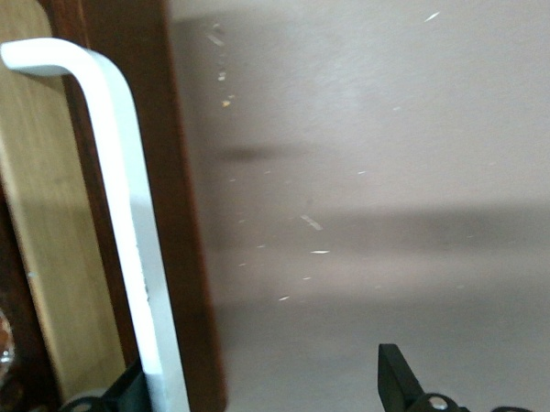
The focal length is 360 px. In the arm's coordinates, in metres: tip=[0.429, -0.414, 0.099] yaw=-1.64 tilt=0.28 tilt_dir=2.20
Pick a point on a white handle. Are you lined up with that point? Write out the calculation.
White handle: at (43, 57)
Where the gripper would land: (312, 269)
Gap right in the image ≈ -0.067 m
Gap up in the image ≈ 0.128 m
Image right, in the arm's axes = (cos(yaw), sin(yaw)) = (cos(-1.64), sin(-1.64)) = (-0.069, -0.998)
Image up, in the arm's axes = (-sin(yaw), cos(yaw)) = (0.998, -0.069)
Move = gap right × image right + gap up × image up = -0.067 × (-0.069, -0.998) + 0.128 × (0.998, -0.069) = (0.132, 0.058) m
New position = tip + move = (0.429, -0.414) + (0.132, 0.058) = (0.561, -0.356) m
Length of the move = √(0.132² + 0.058²) = 0.144 m
Lined up (within 0.02 m)? 0.144 ≥ 0.02, so no
